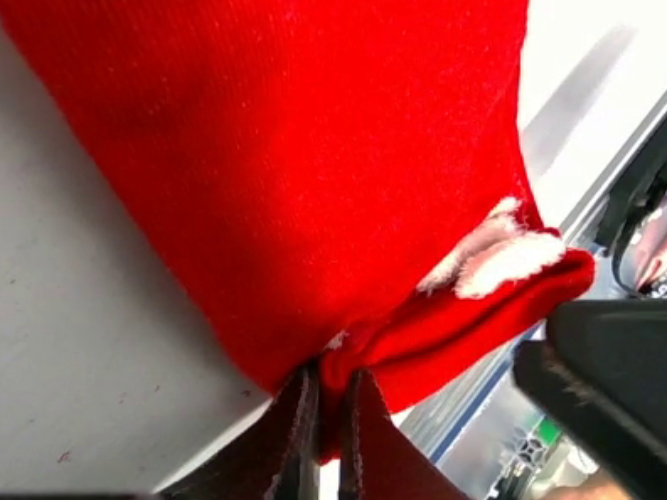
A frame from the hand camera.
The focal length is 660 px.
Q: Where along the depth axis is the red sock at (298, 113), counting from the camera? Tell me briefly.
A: Maybe 0.09 metres.
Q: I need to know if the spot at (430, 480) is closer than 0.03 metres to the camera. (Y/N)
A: N
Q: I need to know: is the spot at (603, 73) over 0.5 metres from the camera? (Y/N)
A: N
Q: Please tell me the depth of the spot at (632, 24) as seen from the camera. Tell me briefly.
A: It's roughly 0.22 metres from the lens.
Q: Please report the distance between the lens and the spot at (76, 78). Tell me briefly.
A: I'd say 0.07 metres.
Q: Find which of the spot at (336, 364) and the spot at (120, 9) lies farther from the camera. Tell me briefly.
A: The spot at (336, 364) is the more distant one.
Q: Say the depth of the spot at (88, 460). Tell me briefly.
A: 0.11 metres or so.
